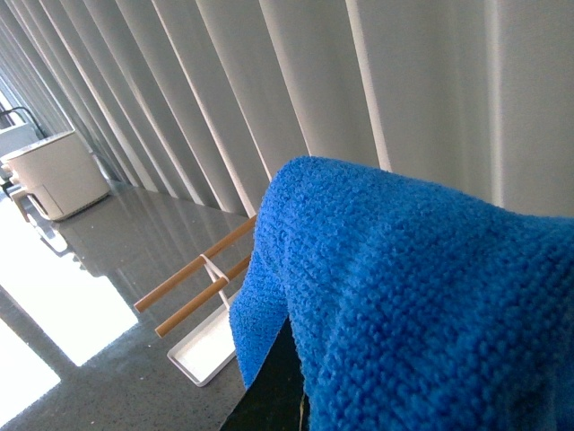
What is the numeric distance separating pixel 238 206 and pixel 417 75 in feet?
2.064

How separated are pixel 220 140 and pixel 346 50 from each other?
0.340 metres

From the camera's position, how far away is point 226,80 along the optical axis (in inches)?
27.24

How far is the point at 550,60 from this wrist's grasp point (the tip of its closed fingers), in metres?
0.385

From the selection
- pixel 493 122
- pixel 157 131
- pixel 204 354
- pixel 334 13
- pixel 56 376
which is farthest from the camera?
pixel 157 131

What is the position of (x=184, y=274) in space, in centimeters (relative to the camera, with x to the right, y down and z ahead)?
(-15.8, 8.4, 54.9)

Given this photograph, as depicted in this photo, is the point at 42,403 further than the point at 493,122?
Yes

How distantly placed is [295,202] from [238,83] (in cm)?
58.9

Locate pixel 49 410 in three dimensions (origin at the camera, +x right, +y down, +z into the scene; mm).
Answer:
(-393, 316, 586)

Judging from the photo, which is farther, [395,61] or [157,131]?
[157,131]

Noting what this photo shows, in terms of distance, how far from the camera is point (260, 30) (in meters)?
0.561

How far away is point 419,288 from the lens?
0.197ft

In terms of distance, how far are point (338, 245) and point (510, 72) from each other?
0.389 meters

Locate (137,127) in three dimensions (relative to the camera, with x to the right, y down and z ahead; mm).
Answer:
(-459, -284, 1089)

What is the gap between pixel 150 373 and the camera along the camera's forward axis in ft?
1.921

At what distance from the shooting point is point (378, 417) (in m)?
0.057

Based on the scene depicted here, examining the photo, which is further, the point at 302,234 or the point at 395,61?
the point at 395,61

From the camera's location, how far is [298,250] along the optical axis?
0.243 ft

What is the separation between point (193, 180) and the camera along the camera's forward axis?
3.570 ft

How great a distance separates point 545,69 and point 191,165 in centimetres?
88.8

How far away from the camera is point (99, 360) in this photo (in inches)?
25.78

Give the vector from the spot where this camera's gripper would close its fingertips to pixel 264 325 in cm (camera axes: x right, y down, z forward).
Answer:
(-1.5, 0.9, 0.7)

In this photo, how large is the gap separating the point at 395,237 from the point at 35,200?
1641 mm

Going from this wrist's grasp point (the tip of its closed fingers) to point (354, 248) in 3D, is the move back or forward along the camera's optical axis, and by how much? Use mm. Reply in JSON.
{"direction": "back", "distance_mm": 34}

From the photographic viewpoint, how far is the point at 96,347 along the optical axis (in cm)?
69.2

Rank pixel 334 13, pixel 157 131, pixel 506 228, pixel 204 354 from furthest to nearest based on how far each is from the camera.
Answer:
1. pixel 157 131
2. pixel 204 354
3. pixel 334 13
4. pixel 506 228

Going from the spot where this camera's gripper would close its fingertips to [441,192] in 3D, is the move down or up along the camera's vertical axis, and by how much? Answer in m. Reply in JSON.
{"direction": "up", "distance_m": 0.028}
